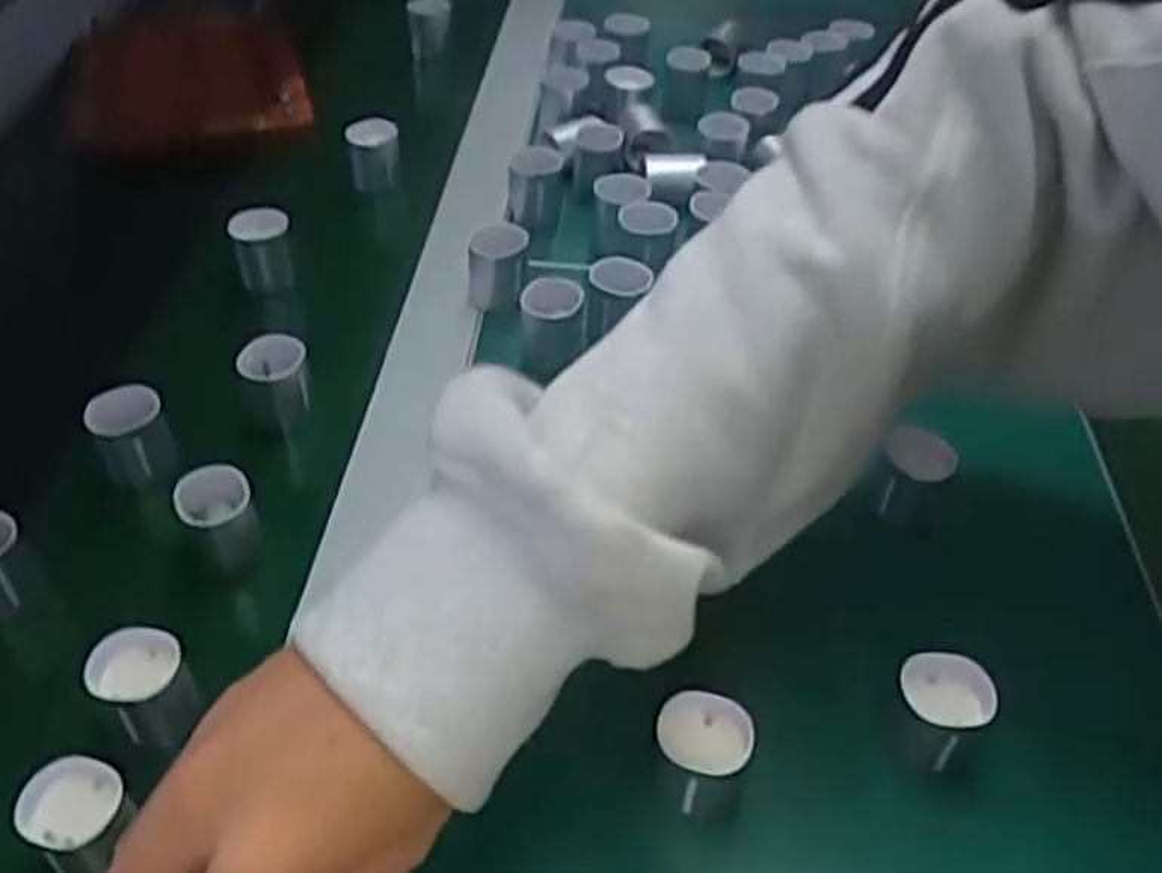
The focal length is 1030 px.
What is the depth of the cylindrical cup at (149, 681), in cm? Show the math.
Opposite edges: (101, 639), (188, 734)
True span: about 4.6 cm
Span in the image = sqrt((188 - 101)^2 + (734 - 639)^2) = 129 px
Depth = focal length * true span / span in the image = 1030 * 4.6 / 129 = 36.7 cm
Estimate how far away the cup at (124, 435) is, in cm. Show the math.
Opposite edges: (114, 387), (145, 487)
True span: about 4.6 cm
Span in the image = sqrt((145 - 114)^2 + (487 - 387)^2) = 105 px
Depth = focal length * true span / span in the image = 1030 * 4.6 / 105 = 45.1 cm
